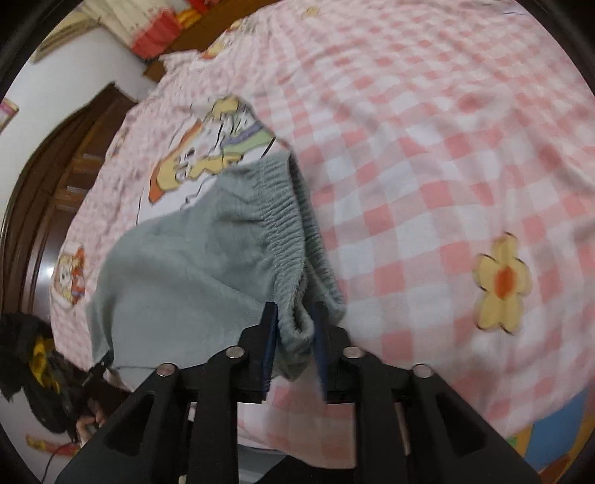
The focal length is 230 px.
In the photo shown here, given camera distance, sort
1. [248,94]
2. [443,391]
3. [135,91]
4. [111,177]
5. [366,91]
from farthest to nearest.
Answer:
[135,91], [111,177], [248,94], [366,91], [443,391]

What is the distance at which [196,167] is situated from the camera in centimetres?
25.0

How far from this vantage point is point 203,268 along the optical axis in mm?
147

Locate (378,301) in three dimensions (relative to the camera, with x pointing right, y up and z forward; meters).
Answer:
(0.040, -0.026, 0.110)

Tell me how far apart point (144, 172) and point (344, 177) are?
495mm

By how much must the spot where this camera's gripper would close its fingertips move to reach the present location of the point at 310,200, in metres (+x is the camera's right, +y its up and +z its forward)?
(0.006, 0.068, 0.016)

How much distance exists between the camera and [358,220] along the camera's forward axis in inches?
5.10

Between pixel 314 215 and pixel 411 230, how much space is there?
0.198 ft

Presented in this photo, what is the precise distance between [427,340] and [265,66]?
0.40m

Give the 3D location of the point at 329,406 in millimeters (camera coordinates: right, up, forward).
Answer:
(17, -87, 105)

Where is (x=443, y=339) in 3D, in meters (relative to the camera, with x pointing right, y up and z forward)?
(0.068, -0.042, 0.086)

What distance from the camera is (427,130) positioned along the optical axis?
0.381 ft

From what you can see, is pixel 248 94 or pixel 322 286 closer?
pixel 322 286

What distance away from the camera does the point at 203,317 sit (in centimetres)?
14.8

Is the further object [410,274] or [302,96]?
[302,96]

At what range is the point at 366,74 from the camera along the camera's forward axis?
0.533 feet

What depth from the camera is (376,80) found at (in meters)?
0.15

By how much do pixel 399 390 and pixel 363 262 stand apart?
0.07 meters

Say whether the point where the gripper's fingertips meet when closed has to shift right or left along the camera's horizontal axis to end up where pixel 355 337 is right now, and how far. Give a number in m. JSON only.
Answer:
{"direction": "right", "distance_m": 0.028}

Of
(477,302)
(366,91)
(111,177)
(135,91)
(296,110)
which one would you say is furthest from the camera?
(135,91)

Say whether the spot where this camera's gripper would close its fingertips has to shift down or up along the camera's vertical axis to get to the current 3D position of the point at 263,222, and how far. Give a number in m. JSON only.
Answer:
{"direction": "up", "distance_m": 0.052}

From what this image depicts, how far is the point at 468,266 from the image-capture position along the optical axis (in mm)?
88

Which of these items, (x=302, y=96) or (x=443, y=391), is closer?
(x=443, y=391)

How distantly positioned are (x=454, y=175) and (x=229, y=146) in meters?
0.23

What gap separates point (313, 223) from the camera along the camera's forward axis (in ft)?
0.46

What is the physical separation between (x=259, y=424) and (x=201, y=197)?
0.20 metres

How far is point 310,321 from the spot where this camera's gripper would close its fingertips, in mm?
27
